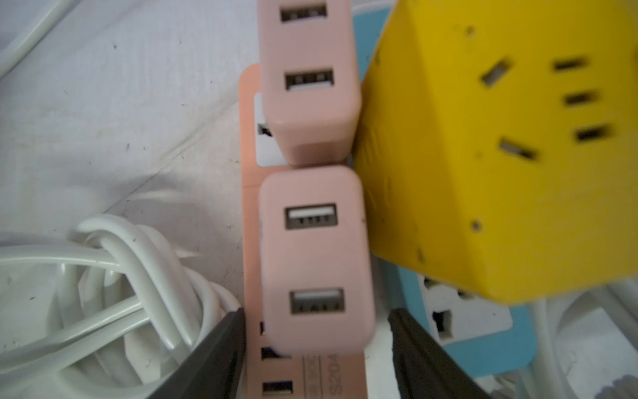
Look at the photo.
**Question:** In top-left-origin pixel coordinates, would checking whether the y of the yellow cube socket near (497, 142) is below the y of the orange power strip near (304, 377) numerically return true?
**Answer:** Yes

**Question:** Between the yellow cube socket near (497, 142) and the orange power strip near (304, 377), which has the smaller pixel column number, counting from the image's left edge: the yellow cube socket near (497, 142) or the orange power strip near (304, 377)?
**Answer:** The orange power strip

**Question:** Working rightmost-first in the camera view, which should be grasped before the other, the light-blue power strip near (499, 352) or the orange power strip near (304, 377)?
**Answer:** The light-blue power strip

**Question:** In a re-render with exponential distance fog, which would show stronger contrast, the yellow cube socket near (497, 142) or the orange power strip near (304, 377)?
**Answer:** The yellow cube socket

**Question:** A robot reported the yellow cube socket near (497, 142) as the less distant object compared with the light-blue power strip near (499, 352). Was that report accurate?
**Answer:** Yes

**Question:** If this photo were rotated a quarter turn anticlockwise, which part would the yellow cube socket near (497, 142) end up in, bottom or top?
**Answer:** Top

